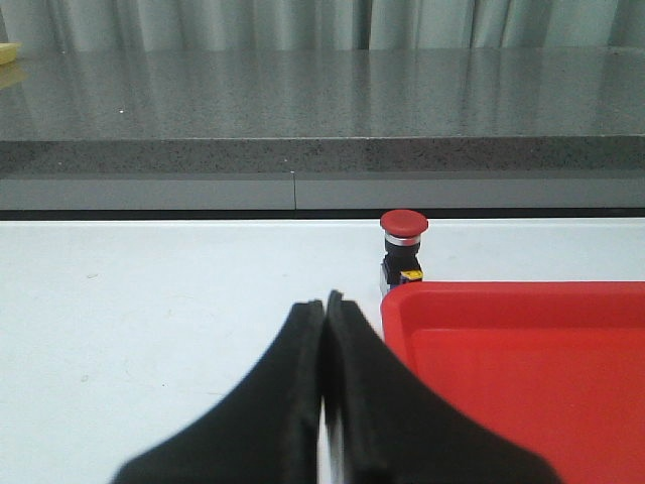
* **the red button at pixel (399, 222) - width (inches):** 1.5
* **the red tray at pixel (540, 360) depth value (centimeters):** 35.6
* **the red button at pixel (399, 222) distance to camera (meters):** 0.393
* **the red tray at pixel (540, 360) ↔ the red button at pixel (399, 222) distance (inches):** 5.6
